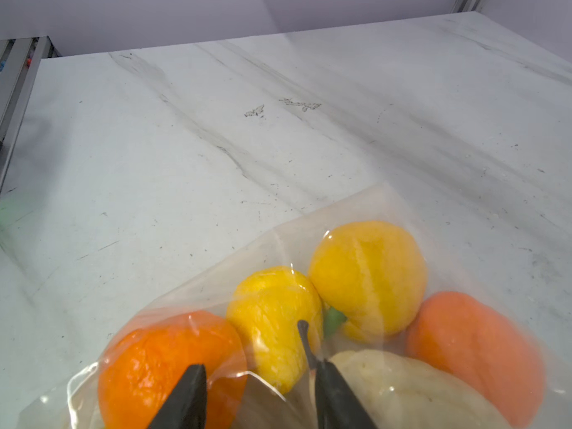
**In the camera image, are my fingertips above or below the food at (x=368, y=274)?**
Below.

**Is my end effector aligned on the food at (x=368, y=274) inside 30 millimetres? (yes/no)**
no

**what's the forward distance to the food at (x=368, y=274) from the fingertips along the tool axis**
49 millimetres.

